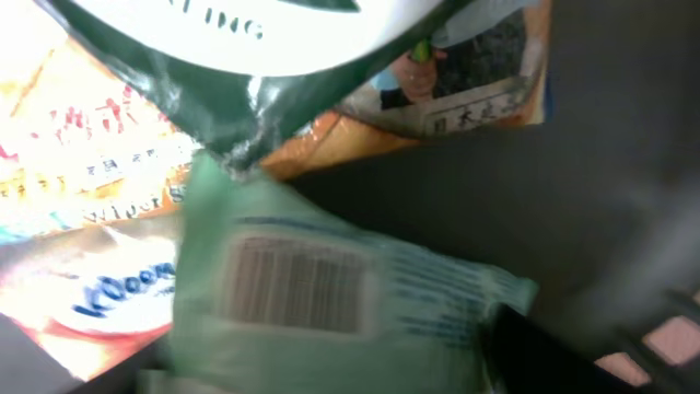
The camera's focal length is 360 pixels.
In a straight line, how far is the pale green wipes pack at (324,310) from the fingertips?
around 25 millimetres

